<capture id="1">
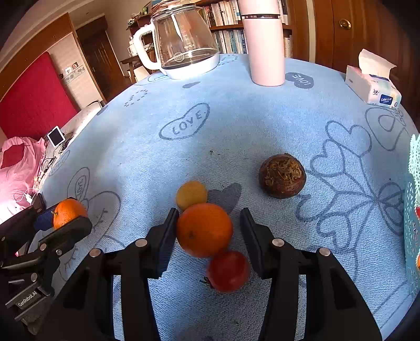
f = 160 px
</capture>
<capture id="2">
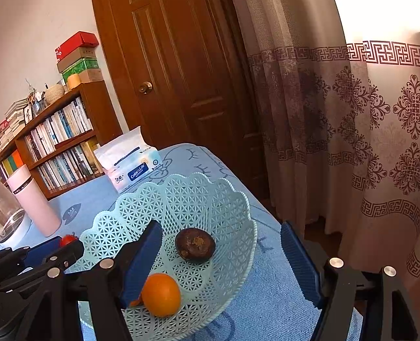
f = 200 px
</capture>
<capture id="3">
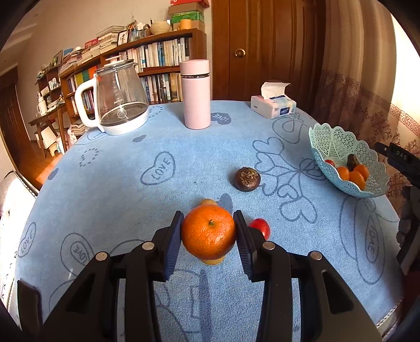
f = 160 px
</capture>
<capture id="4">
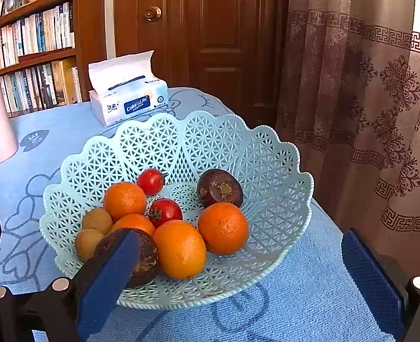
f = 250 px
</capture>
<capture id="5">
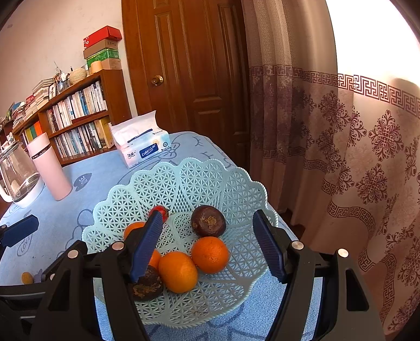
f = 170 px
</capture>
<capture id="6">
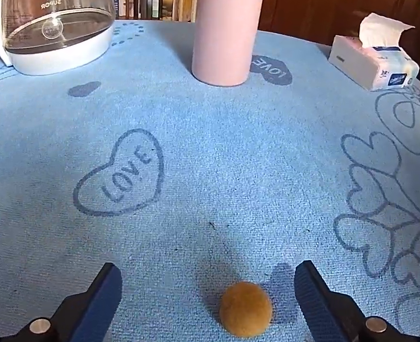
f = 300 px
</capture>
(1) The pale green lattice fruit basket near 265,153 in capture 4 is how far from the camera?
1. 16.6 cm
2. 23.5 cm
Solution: 2.
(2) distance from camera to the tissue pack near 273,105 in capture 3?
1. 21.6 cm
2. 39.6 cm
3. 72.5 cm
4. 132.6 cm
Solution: 2.
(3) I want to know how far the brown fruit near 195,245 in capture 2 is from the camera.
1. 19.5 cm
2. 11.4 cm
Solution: 1.
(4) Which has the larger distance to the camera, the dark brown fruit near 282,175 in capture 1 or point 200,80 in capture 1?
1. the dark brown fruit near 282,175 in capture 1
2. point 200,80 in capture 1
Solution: 2.
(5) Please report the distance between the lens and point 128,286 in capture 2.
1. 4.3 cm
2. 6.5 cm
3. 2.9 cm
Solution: 2.
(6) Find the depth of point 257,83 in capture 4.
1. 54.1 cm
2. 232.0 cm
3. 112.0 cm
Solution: 3.
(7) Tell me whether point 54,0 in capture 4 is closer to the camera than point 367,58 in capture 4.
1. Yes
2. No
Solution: 2.
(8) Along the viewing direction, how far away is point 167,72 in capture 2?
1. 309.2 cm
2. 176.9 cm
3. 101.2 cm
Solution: 3.
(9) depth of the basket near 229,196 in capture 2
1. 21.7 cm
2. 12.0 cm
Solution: 1.
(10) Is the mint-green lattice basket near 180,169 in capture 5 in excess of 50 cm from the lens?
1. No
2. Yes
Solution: 1.
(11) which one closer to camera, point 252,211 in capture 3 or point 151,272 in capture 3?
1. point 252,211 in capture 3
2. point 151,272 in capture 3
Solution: 2.
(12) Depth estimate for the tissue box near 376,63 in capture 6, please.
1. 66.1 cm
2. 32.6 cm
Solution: 2.
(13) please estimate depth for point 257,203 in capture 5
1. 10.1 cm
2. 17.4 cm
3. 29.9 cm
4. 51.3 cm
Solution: 2.
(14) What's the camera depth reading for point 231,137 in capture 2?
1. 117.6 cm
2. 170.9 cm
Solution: 1.
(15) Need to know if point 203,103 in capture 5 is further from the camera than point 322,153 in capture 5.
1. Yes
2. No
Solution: 1.
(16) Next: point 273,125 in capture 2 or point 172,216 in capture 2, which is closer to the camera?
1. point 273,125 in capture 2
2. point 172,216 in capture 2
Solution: 2.
